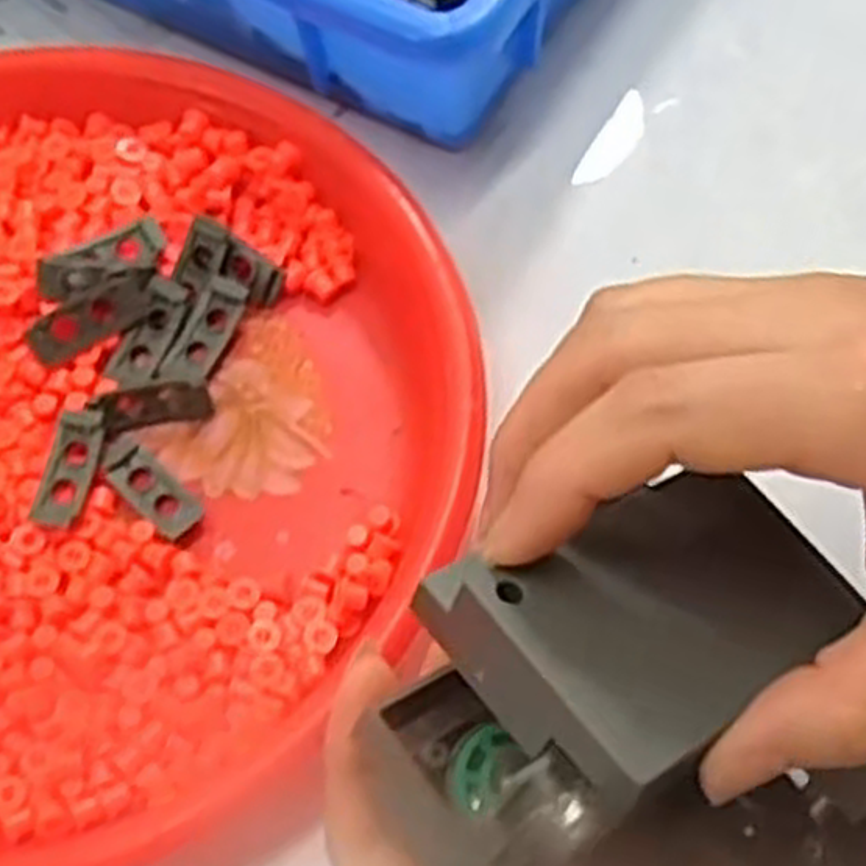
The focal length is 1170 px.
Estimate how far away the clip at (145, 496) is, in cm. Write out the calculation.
Endpoints: (109, 449), (195, 532)
Actual size ~ 3.4 cm
Size in the image = sqrt((195 - 109)**2 + (532 - 449)**2) = 120 px
Depth = focal length * actual size / size in the image = 1170 * 3.4 / 120 = 33.1 cm
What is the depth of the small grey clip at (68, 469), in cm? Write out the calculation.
Endpoints: (90, 409), (53, 528)
Actual size ~ 3.5 cm
Size in the image = sqrt((90 - 53)**2 + (528 - 409)**2) = 125 px
Depth = focal length * actual size / size in the image = 1170 * 3.5 / 125 = 32.8 cm
